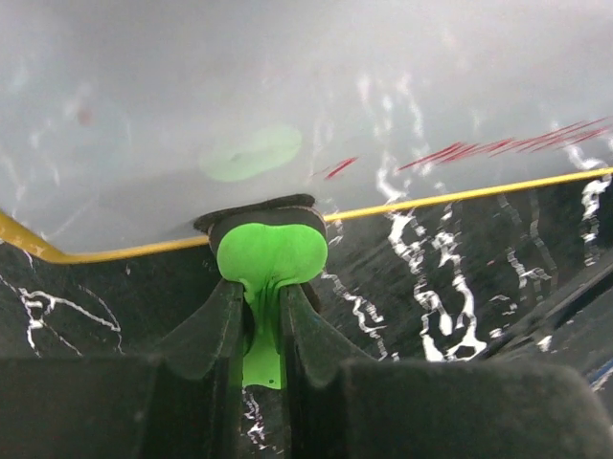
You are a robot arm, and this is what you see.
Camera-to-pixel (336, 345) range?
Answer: 8 cm.
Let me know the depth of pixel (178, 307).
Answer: 18 cm.
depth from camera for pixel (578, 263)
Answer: 29 cm.
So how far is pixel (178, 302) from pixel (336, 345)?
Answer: 11 cm.
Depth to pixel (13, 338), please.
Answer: 15 cm.
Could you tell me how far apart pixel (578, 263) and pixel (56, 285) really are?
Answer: 31 cm.
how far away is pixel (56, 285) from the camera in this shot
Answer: 16 cm.
